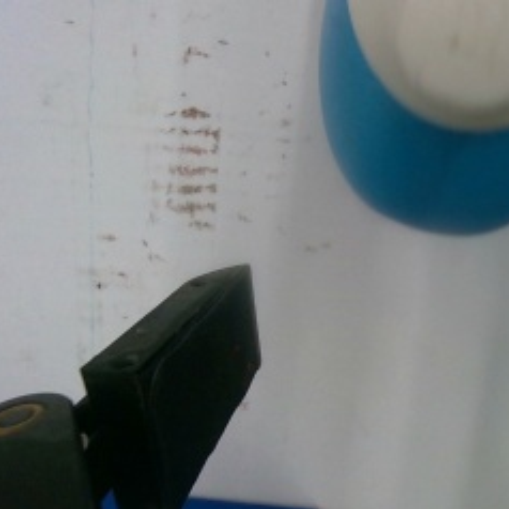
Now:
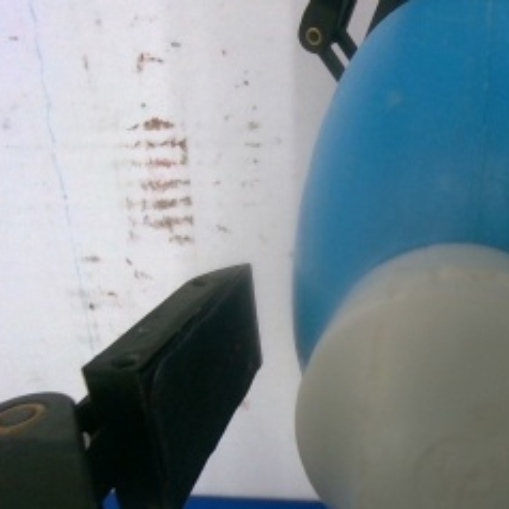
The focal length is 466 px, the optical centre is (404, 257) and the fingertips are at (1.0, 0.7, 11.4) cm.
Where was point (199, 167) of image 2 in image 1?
[229, 157]
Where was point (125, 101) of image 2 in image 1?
[166, 89]
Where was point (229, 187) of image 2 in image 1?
[255, 178]
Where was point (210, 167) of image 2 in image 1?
[239, 158]
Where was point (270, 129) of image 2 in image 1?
[300, 127]
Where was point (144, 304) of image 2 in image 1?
[154, 287]
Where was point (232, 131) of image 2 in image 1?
[264, 126]
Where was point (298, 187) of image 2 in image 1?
[321, 184]
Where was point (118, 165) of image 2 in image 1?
[150, 148]
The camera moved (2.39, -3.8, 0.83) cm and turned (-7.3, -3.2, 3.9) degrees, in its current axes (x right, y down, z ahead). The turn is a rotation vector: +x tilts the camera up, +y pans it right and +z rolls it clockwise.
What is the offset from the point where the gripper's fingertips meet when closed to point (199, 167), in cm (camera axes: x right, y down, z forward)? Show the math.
Same point in image 1: (229, 157)
Lens distortion: small
Without the rotation = (229, 157) rotated by (7.3, 3.2, -3.9) degrees = (244, 107)
Disparity in y = 107 - 167 = -60 px
Pixels from centre = 107 - 257 = -150 px
Depth = (focal length * move down - pixels from centre * move ahead) / disparity = (466 * (-3.8) - (-150) * 0.83) / (-60) = (-1770.8 - (-124.5)) / (-60) = -1646.3 / (-60) = 27.4 cm
Right of the camera = (x - centre x) * depth / focal length = (199 - 404) * 27.4 / 466 = -12.1 cm
Down from the camera = (y - centre y) * depth / focal length = (167 - 257) * 27.4 / 466 = -5.3 cm
Offset = (right, down, depth) - fingertips = (-12.1, -5.3, 27.4) - (1.0, 0.7, 11.4) = (-13.1, -6.0, 16.0) cm
Is that point where the fingertips would close? no
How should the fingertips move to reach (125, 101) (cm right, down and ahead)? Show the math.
Same point in image 1: (166, 89)
Lens distortion: small
Without the rotation = (166, 89) rotated by (7.3, 3.2, -3.9) degrees = (173, 41)
Disparity in y = 41 - 101 = -60 px
Pixels from centre = 41 - 257 = -216 px
Depth = (focal length * move down - pixels from centre * move ahead) / disparity = (466 * (-3.8) - (-216) * 0.83) / (-60) = (-1770.8 - (-179.28)) / (-60) = -1591.52 / (-60) = 26.5 cm
Right of the camera ≈ -16.1 cm
Down from the camera ≈ -9.0 cm
Offset = (right, down, depth) - fingertips = (-16.1, -9.0, 26.5) - (1.0, 0.7, 11.4) = (-17.1, -9.7, 15.1) cm
Is that point where the fingertips would close? no
